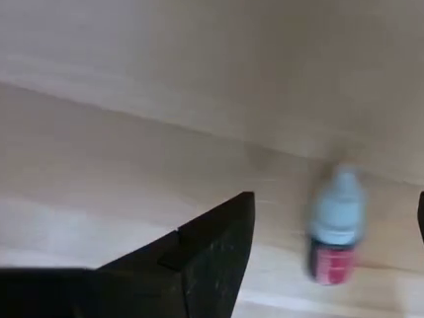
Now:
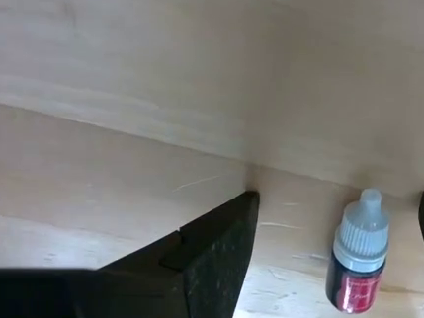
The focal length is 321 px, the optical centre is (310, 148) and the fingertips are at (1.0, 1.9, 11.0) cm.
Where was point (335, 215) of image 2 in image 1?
[310, 189]
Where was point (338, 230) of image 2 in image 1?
[314, 205]
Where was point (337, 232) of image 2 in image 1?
[313, 207]
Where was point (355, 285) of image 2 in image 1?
[331, 258]
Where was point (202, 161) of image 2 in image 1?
[195, 140]
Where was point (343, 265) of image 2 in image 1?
[319, 238]
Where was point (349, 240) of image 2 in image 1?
[325, 214]
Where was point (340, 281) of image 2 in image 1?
[316, 255]
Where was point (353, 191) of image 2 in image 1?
[326, 164]
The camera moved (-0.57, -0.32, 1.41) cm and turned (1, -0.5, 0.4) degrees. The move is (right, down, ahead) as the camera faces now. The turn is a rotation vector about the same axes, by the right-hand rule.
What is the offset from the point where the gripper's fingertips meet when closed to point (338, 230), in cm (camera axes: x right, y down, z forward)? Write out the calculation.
Match in image 1: (314, 205)
Lens distortion: small
Without the rotation = (314, 205) rotated by (-1, 0.5, -0.4) degrees = (317, 211)
Parallax in x = 317 - 338 = -21 px
Pixels from centre = 317 - 310 = 7 px
Depth = (focal length · move right - pixels from centre · move ahead) / parallax = (321 · (-0.57) - 7 · 1.41) / (-21) = (-182.97 - 9.87) / (-21) = -192.84 / (-21) = 9.2 cm
Right of the camera = (x - centre x) · depth / focal length = (338 - 310) · 9.2 / 321 = 0.8 cm
Down from the camera = (y - centre y) · depth / focal length = (230 - 148) · 9.2 / 321 = 2.4 cm
From the fingertips = (right, down, depth) - fingertips = (0.8, 2.4, 9.2) - (1.0, 1.9, 11.0) = (-0.2, 0.5, -1.8) cm
Is that point where the fingertips would close? yes
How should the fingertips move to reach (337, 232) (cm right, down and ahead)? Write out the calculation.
Match in image 1: (313, 207)
Lens distortion: small
Without the rotation = (313, 207) rotated by (-1, 0.5, -0.4) degrees = (316, 213)
Parallax in x = 316 - 337 = -21 px
Pixels from centre = 316 - 310 = 6 px
Depth = (focal length · move right - pixels from centre · move ahead) / parallax = (321 · (-0.57) - 6 · 1.41) / (-21) = (-182.97 - 8.46) / (-21) = -191.43 / (-21) = 9.1 cm
Right of the camera = (x - centre x) · depth / focal length = (337 - 310) · 9.1 / 321 = 0.8 cm
Down from the camera = (y - centre y) · depth / focal length = (232 - 148) · 9.1 / 321 = 2.4 cm
From the fingertips = (right, down, depth) - fingertips = (0.8, 2.4, 9.1) - (1.0, 1.9, 11.0) = (-0.2, 0.5, -1.9) cm
Is that point where the fingertips would close? yes
